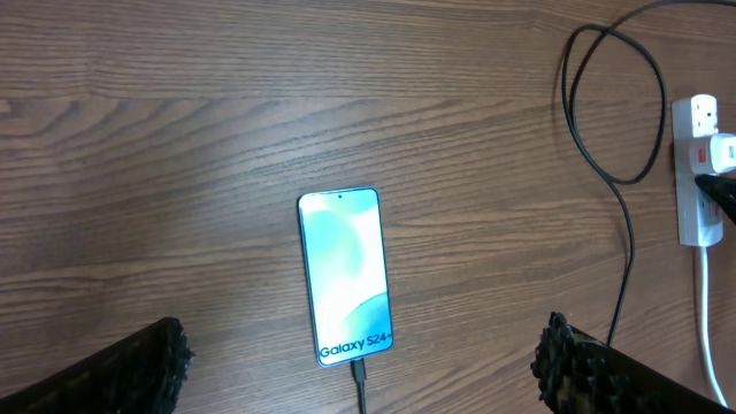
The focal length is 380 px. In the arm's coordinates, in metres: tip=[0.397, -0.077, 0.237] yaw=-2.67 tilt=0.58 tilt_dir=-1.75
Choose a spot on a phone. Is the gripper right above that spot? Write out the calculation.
Phone: at (340, 212)
Where the gripper would land: (263, 244)
Offset right in the image: about 0.066 m
Offset up in the image: about 0.029 m
Image right, in the arm's axes = (cos(yaw), sin(yaw)) = (cos(-2.67), sin(-2.67)) = (-0.891, -0.454)
Image up, in the arm's axes = (-sin(yaw), cos(yaw)) = (0.454, -0.891)
Move = offset right * image right + offset up * image up = 0.066 * (-0.891, -0.454) + 0.029 * (0.454, -0.891) = (-0.046, -0.056) m
Goal = tip + move = (0.397, -0.077) + (-0.046, -0.056) = (0.351, -0.133) m
Length of the move = sqrt((-0.046)^2 + (-0.056)^2) = 0.072 m
Lined up (within 0.02 m)? 0.072 >= 0.02, so no
